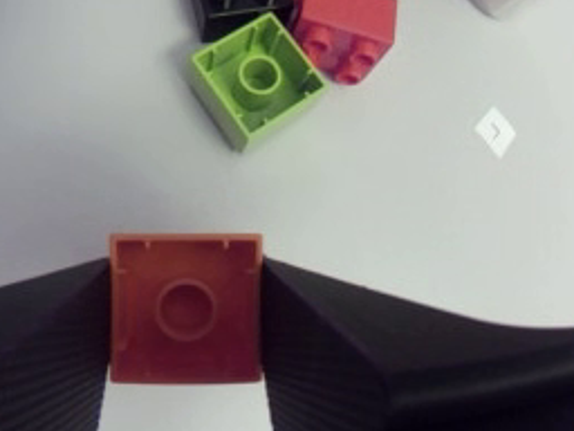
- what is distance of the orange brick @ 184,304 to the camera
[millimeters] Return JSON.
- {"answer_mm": 100}
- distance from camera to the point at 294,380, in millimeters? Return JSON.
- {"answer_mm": 80}
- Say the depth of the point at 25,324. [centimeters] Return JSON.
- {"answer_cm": 5}
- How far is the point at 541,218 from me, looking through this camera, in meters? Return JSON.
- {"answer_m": 0.19}
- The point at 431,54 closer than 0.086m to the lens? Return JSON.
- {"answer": false}
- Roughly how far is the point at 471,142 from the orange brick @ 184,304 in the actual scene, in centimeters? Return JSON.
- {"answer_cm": 14}
